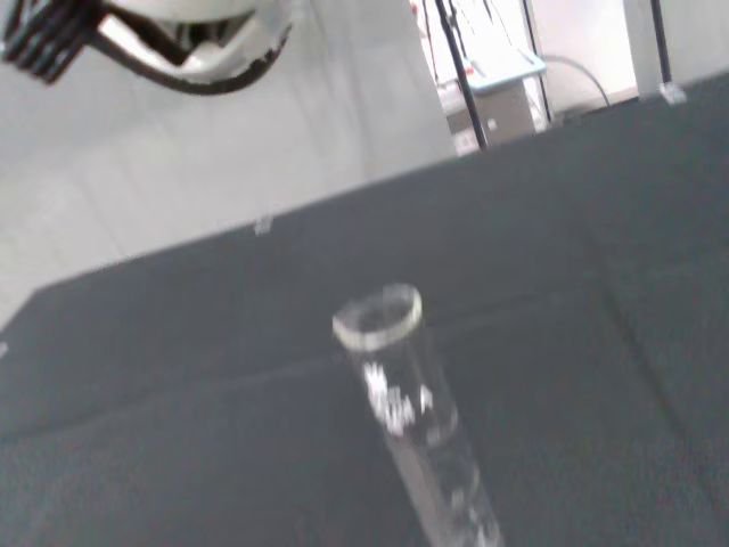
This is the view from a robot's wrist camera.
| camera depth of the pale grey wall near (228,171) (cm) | 173.5 |
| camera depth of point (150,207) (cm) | 172.9 |
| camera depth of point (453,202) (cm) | 74.4 |
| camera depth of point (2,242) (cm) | 170.0 |
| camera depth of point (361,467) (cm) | 45.6 |
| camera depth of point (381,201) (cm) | 81.1 |
